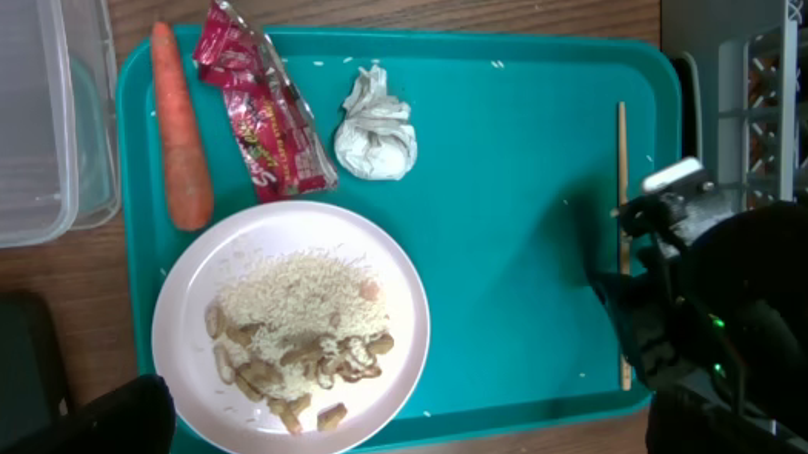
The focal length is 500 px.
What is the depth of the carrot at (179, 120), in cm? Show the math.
Actual size: about 12.7 cm
Opposite edges: (167, 23), (194, 229)
Size in the image = sqrt((194 - 167)^2 + (229 - 23)^2) = 208 px
Distance from the camera = focal length * actual size / size in the image = 500 * 12.7 / 208 = 30.5 cm
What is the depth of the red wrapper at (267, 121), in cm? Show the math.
Actual size: about 12.1 cm
Opposite edges: (212, 7), (302, 192)
Size in the image = sqrt((302 - 212)^2 + (192 - 7)^2) = 206 px
Distance from the camera = focal length * actual size / size in the image = 500 * 12.1 / 206 = 29.4 cm
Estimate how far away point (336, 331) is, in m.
0.350
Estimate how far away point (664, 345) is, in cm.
30.2
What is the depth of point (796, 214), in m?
0.206
